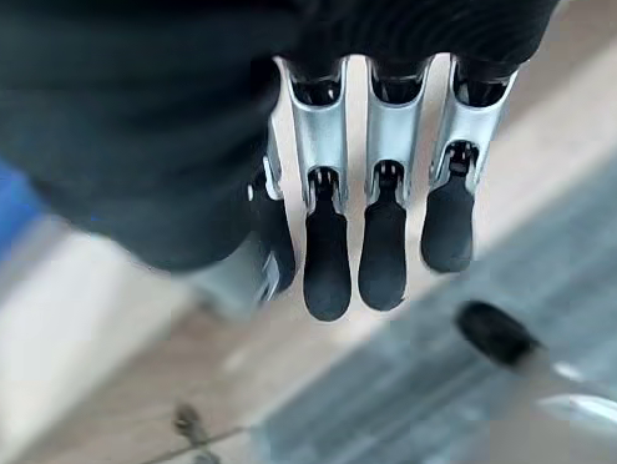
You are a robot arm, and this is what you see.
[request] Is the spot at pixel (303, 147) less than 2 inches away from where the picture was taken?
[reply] No
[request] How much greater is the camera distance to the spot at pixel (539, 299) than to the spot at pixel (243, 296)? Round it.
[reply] About 18 inches
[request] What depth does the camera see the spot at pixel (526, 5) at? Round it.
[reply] About 3 inches
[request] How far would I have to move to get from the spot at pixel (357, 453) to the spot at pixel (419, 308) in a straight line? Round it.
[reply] About 10 inches
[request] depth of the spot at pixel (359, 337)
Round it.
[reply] About 25 inches
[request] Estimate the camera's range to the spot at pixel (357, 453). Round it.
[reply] About 24 inches
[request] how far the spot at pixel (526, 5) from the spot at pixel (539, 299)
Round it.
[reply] About 23 inches
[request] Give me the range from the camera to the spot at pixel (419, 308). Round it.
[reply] About 25 inches
